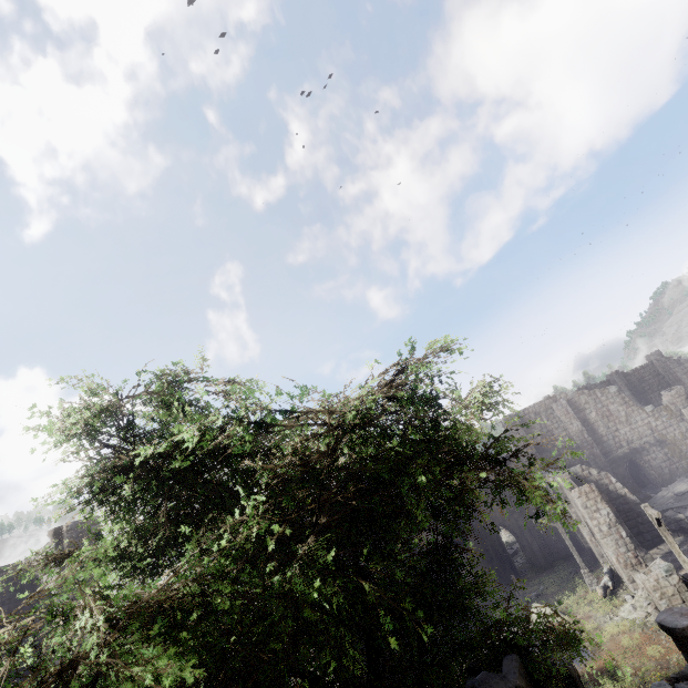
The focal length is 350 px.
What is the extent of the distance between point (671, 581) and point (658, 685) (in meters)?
11.5

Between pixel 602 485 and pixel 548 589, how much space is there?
28.2 feet

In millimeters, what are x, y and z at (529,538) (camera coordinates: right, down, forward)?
(17711, 18679, 33773)

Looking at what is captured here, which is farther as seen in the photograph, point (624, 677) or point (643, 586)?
point (643, 586)

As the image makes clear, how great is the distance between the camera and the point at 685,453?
31.9 metres

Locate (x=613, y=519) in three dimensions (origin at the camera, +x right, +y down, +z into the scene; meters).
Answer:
(15.66, 10.19, 20.49)

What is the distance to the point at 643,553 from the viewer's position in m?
19.7

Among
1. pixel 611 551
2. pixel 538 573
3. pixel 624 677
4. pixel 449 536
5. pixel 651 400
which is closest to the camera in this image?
pixel 449 536

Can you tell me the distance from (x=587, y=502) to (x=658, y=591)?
572 cm

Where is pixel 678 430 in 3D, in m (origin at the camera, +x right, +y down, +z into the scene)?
(30.98, 8.03, 32.56)

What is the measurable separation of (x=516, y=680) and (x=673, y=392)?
4056 centimetres

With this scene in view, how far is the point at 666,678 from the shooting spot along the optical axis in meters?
13.0

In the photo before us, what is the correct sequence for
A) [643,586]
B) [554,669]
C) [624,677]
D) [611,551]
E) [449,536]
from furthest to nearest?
[611,551] → [643,586] → [624,677] → [449,536] → [554,669]

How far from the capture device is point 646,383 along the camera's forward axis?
42048mm

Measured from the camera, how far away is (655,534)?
23.8 meters

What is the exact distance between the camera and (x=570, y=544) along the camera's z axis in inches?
928

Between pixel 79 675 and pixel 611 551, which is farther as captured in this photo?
pixel 611 551

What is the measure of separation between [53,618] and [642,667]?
2088cm

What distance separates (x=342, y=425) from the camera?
4173mm

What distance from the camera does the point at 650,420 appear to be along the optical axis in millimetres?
33513

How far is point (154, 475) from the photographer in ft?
18.1

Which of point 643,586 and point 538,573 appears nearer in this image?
point 643,586

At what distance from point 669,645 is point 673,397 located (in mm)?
26714
